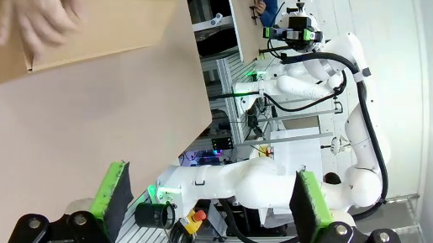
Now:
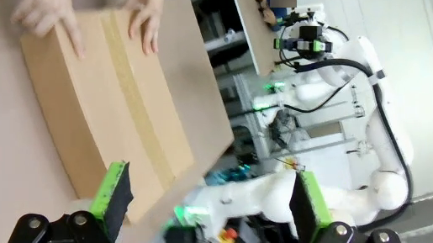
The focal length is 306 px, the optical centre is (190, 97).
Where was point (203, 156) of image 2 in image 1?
[180, 137]
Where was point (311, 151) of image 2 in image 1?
[286, 142]
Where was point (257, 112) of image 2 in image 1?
[237, 97]
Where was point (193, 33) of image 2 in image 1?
[181, 13]
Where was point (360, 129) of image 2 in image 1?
[337, 125]
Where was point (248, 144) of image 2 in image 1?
[223, 128]
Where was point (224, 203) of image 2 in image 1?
[196, 185]
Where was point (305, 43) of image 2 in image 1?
[295, 33]
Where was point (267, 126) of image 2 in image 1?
[245, 112]
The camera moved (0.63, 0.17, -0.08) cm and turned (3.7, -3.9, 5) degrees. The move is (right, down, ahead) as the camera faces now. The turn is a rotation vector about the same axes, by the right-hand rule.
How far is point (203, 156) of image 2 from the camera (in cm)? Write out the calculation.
Match in image 1: (180, 137)
Lens distortion: small
Corrected for the turn = (180, 137) rotated by (-3.7, 3.9, -5) degrees = (205, 157)
Shift in x = 205 - 203 = 2 px, too small to triangulate
Depth: about 93.6 cm
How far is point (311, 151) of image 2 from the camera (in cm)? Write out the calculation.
Match in image 1: (286, 142)
Lens distortion: too large to triangulate
Depth: about 199.8 cm
